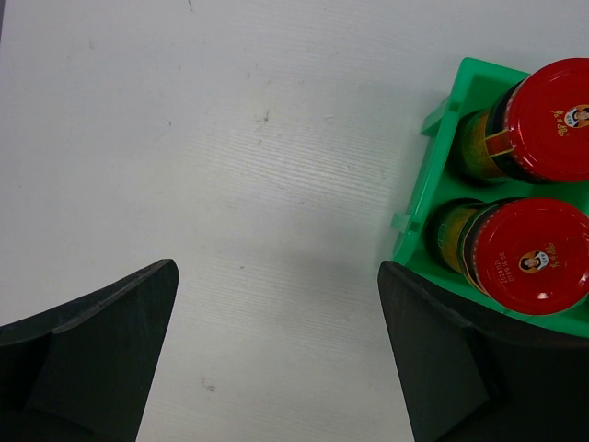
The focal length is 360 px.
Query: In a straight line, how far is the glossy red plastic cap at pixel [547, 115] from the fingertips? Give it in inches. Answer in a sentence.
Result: The Euclidean distance from the gripper fingertips to the glossy red plastic cap at pixel [547, 115] is 6.6 inches.
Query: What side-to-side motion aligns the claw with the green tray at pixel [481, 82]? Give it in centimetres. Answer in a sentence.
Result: The left-right offset of the green tray at pixel [481, 82] with respect to the end effector is 14.0 centimetres right.
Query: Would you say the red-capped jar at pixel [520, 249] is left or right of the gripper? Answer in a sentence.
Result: The lateral correction needed for the red-capped jar at pixel [520, 249] is to the right.
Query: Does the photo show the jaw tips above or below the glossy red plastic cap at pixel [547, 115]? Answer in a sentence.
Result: The jaw tips appear below the glossy red plastic cap at pixel [547, 115] in the photo.
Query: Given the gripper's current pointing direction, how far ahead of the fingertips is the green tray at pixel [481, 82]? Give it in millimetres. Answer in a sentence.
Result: Along the gripper's pointing direction, the green tray at pixel [481, 82] lies ahead of the fingertips by 158 millimetres.
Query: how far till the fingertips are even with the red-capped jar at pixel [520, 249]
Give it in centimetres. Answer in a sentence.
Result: The forward distance from the fingertips along the tool axis to the red-capped jar at pixel [520, 249] is 3.3 centimetres.
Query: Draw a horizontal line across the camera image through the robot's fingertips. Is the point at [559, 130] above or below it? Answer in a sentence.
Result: The point at [559, 130] appears above the robot's fingertips in the camera image.
